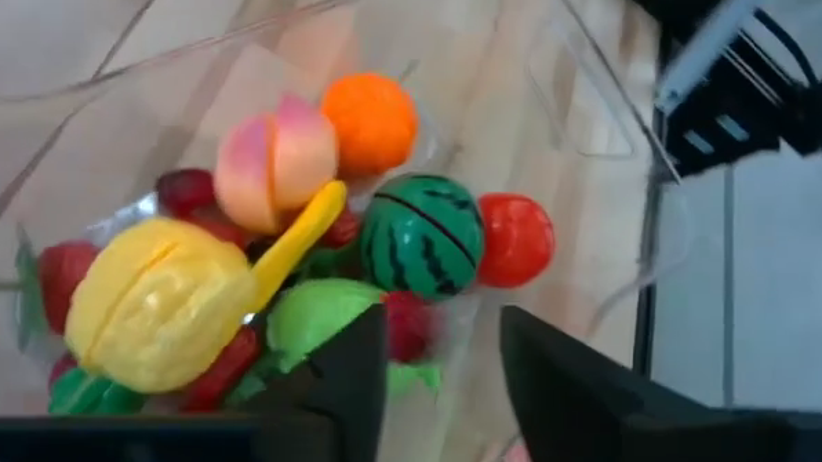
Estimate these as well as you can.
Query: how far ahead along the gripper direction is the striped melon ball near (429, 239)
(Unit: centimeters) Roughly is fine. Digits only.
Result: 8
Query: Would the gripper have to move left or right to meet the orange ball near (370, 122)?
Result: left
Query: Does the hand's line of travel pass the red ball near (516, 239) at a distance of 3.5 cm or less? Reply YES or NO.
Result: NO
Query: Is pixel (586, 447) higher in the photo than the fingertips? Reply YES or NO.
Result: NO
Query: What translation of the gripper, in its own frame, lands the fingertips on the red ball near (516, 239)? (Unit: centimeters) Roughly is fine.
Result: right: 5, down: 2, forward: 12
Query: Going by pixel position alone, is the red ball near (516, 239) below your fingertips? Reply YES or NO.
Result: NO
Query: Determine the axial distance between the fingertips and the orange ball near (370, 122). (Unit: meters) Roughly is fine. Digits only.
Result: 0.12
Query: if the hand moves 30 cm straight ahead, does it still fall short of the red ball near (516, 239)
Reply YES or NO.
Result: NO
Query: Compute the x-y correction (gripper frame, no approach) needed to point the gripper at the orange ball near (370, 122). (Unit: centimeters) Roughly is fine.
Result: left: 3, up: 4
